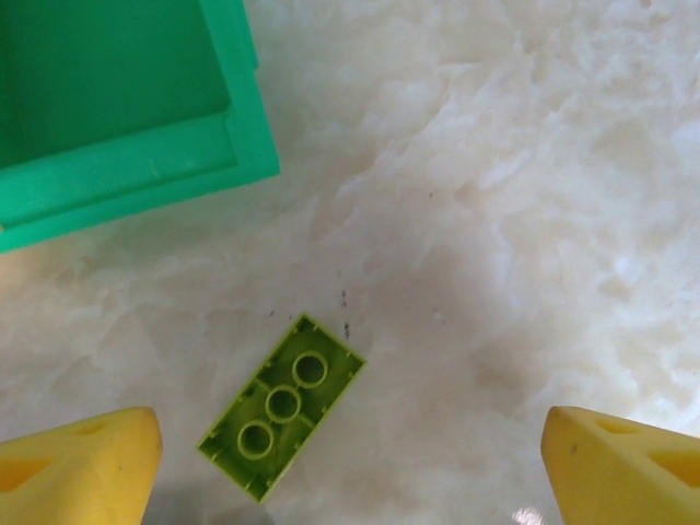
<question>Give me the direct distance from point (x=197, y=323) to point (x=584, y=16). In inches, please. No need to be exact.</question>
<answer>10</answer>
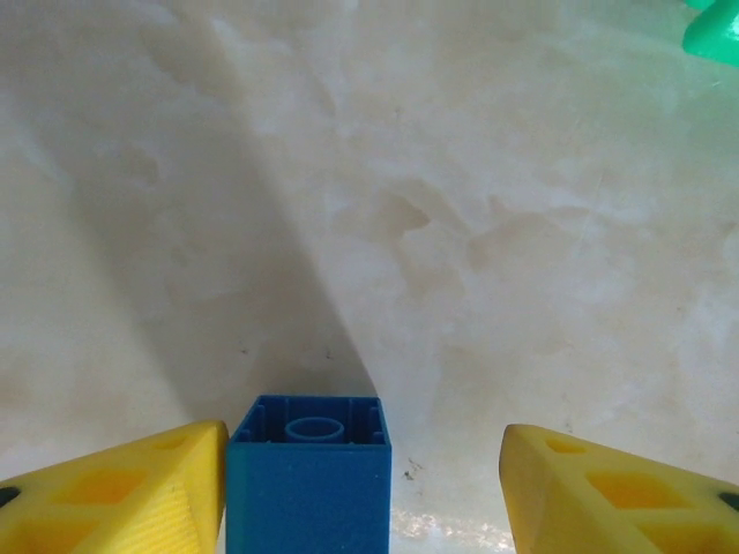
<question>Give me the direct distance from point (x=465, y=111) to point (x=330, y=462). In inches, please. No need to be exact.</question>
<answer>4</answer>
